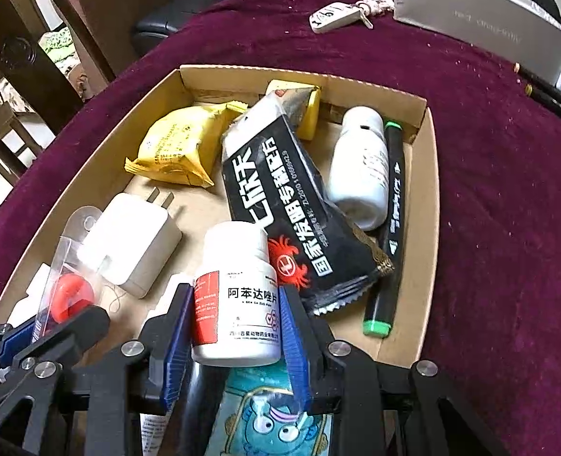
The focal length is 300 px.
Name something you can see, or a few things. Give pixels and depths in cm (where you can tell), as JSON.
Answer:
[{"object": "black snack pouch", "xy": [287, 211], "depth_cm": 13.1}, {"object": "wooden chair", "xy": [8, 47], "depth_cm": 34.0}, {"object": "maroon tablecloth", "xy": [514, 192]}, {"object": "crowded cardboard box", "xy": [432, 172], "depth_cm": 15.0}, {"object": "pill bottle", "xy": [235, 298], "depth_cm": 10.1}]

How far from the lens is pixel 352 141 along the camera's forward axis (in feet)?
0.53

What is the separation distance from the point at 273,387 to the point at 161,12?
140.8 cm

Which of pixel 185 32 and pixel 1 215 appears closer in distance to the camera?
pixel 1 215

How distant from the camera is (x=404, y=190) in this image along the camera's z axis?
168 mm

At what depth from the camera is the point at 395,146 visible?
182mm

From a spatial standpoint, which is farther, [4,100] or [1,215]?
[4,100]

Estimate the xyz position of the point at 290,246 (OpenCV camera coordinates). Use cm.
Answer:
(0.4, 0.8, 12.9)

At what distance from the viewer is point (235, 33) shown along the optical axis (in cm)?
31.0

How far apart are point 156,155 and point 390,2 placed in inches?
17.40

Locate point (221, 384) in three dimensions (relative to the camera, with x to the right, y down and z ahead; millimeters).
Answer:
(-23, 67, 112)

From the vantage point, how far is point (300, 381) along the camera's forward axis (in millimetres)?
76

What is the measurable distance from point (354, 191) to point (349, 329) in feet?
0.22

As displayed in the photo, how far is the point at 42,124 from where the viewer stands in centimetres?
143.0

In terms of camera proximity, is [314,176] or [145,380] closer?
[145,380]

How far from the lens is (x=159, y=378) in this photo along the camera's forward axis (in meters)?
0.07

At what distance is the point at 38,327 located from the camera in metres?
0.10

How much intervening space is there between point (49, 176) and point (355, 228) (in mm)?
247
